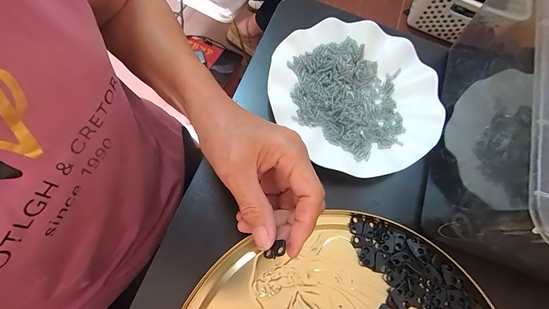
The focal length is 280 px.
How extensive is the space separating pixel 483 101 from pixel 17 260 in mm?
439

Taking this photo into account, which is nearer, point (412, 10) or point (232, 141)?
point (232, 141)

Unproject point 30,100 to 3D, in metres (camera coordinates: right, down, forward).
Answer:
(-0.146, -0.032, 0.166)

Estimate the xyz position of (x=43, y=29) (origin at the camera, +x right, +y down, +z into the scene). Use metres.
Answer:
(-0.133, -0.072, 0.161)

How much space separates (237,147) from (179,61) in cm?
11.4

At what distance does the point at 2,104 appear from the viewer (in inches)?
6.08

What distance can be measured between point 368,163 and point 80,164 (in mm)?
250

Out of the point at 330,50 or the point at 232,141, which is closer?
the point at 232,141

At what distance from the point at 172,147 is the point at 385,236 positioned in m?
0.295

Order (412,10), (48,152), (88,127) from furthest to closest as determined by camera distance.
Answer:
(412,10), (88,127), (48,152)

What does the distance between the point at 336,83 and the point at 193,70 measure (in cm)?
14.9

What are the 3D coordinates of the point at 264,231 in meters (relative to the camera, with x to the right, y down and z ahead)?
(-0.007, 0.054, 0.197)

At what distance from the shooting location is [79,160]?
0.207m

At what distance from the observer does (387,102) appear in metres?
0.315

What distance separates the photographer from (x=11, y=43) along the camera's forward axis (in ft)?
0.493

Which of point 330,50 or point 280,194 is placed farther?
point 330,50

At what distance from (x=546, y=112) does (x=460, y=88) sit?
192mm

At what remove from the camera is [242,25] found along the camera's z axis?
3.500ft

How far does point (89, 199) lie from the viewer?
0.234 m

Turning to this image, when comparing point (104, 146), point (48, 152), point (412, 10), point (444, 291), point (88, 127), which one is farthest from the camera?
point (412, 10)

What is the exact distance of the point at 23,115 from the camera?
166 millimetres

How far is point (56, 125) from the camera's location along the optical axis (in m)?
0.183

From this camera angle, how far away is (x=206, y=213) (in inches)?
15.14
